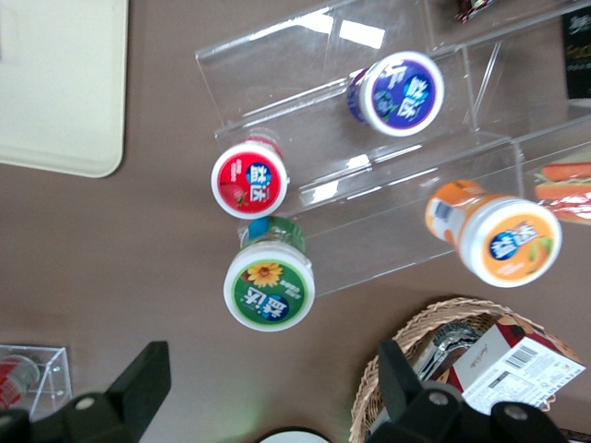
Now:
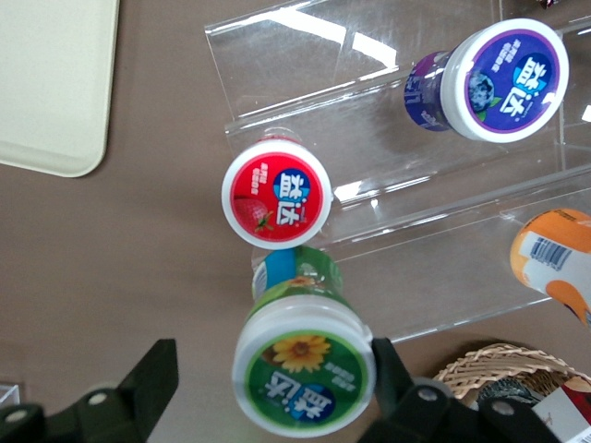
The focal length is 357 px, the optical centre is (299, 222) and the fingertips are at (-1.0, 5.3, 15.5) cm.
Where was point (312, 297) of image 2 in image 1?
[272, 242]
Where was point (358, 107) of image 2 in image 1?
[318, 110]
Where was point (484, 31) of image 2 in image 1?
[382, 61]
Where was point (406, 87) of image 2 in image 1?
[348, 95]
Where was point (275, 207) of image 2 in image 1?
[248, 189]
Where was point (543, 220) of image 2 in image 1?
[444, 189]
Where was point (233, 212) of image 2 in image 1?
[220, 195]
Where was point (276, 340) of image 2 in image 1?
[249, 267]
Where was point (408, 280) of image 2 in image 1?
[352, 238]
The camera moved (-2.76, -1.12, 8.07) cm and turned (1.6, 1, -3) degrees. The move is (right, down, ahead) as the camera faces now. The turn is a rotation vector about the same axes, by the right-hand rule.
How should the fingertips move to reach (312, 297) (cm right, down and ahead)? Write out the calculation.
Match in image 1: (272, 242)
Lens distortion: small
Without the rotation = (272, 242) rotated by (-1.6, -1, 3) degrees = (264, 250)
Disparity in x = 264 - 312 = -48 px
Pixels from centre = 264 - 299 = -35 px
Depth = (focal length * move right - pixels from centre * move ahead) / disparity = (357 * (-2.76) - (-35) * 8.07) / (-48) = (-985.32 - (-282.45)) / (-48) = -702.87 / (-48) = 14.6 cm
Right of the camera = (x - centre x) * depth / focal length = (312 - 299) * 14.6 / 357 = 0.5 cm
Down from the camera = (y - centre y) * depth / focal length = (297 - 222) * 14.6 / 357 = 3.1 cm
From the fingertips = (right, down, depth) - fingertips = (0.5, 3.1, 14.6) - (-1.0, 5.3, 15.5) = (1.5, -2.2, -0.9) cm
If I closed now, would that point be between the fingertips? no
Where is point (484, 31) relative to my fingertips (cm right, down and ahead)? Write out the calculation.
Match in image 1: (382, 61)
Lens distortion: small
Without the rotation = (382, 61) rotated by (-1.6, -1, 3) degrees = (382, 78)
Disparity in x = 382 - 484 = -102 px
Pixels from centre = 382 - 299 = 83 px
Depth = (focal length * move right - pixels from centre * move ahead) / disparity = (357 * (-2.76) - 83 * 8.07) / (-102) = (-985.32 - 669.81) / (-102) = -1655.13 / (-102) = 16.2 cm
Right of the camera = (x - centre x) * depth / focal length = (484 - 299) * 16.2 / 357 = 8.4 cm
Down from the camera = (y - centre y) * depth / focal length = (31 - 222) * 16.2 / 357 = -8.7 cm
From the fingertips = (right, down, depth) - fingertips = (8.4, -8.7, 16.2) - (-1.0, 5.3, 15.5) = (9.4, -14.0, 0.7) cm
If I closed now, would that point be between the fingertips? no
